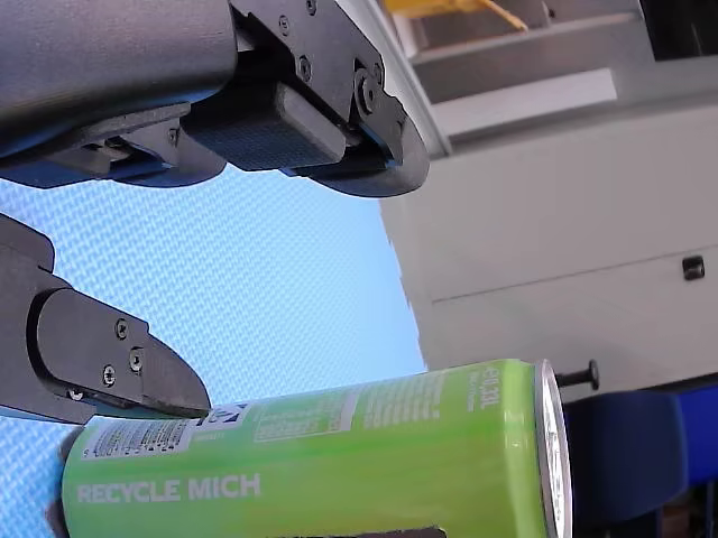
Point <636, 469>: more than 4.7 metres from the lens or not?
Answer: no
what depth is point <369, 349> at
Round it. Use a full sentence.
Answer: The z-distance from the camera to point <369, 349> is 0.52 metres.
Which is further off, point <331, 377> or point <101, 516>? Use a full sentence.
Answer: Ranking point <331, 377> and point <101, 516> by depth, the farther comes out as point <331, 377>.
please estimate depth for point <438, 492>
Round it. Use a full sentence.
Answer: Point <438, 492> appears at a camera distance of 0.16 metres.
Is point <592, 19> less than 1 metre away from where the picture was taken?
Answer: no
